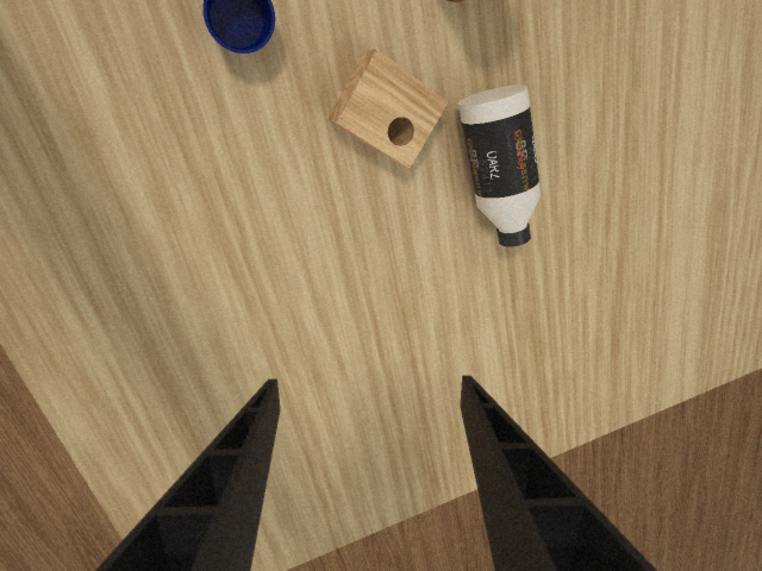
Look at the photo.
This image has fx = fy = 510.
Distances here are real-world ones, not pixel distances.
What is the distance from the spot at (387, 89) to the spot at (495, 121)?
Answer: 3.5 inches
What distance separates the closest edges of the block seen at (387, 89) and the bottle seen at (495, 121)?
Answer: 0.5 inches
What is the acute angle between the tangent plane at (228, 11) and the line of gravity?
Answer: 90°
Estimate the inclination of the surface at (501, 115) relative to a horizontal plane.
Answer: 18°
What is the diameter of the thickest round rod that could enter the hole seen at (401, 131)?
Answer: 0.9 inches
